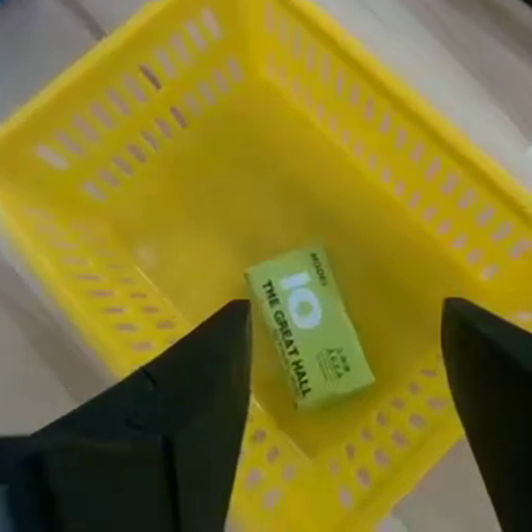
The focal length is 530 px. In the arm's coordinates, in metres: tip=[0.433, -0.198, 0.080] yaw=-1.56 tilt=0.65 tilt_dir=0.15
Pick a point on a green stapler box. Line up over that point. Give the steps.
Green stapler box: pixel (312, 348)
Spot straight below the gripper: (363, 353)
Offset right in the image: about -0.017 m
Offset up in the image: about 0.002 m
Image right, in the arm's axes = (cos(yaw), sin(yaw)) = (cos(-1.56), sin(-1.56)) = (0.011, -1.000)
Image up, in the arm's axes = (-sin(yaw), cos(yaw)) = (1.000, 0.011)
Move = offset right * image right + offset up * image up = -0.017 * (0.011, -1.000) + 0.002 * (1.000, 0.011) = (0.002, 0.017) m
Target = tip + move = (0.433, -0.198) + (0.002, 0.017) = (0.435, -0.181) m
Distance to move = sqrt(0.002^2 + 0.017^2) = 0.017 m
Already lined up (within 0.02 m)? 0.017 < 0.02, so yes
